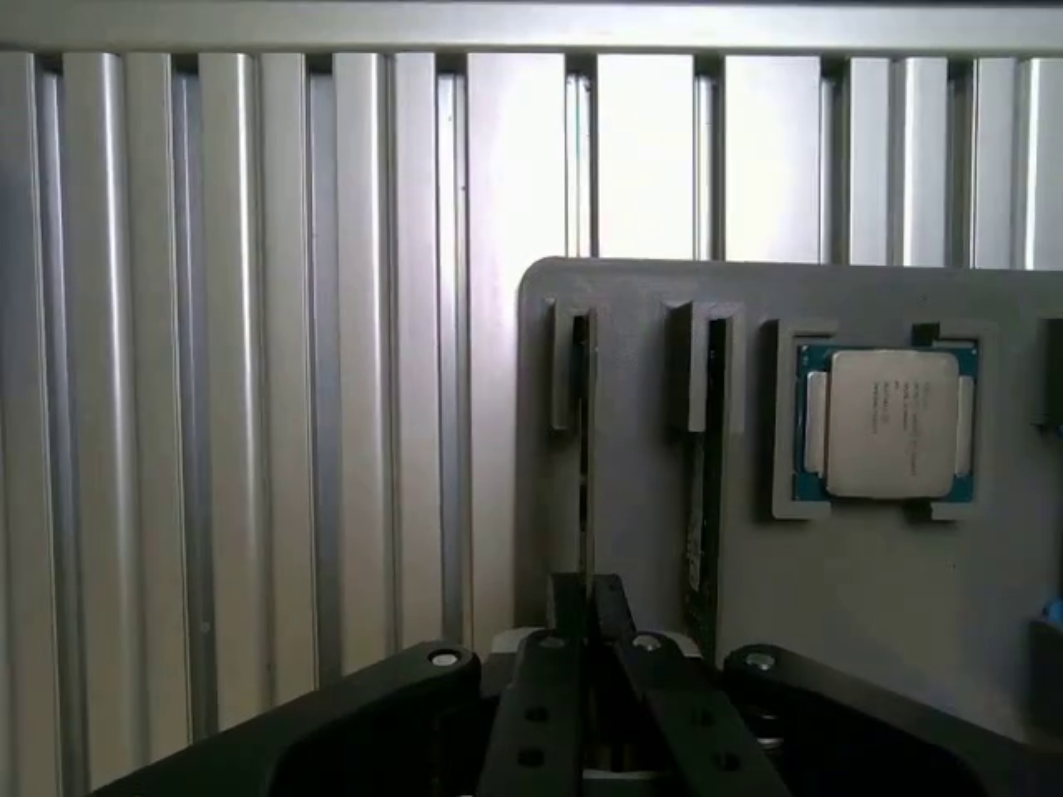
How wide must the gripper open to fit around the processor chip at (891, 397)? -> Close to 3.8 cm.
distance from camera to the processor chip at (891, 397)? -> 18.3 cm from the camera.
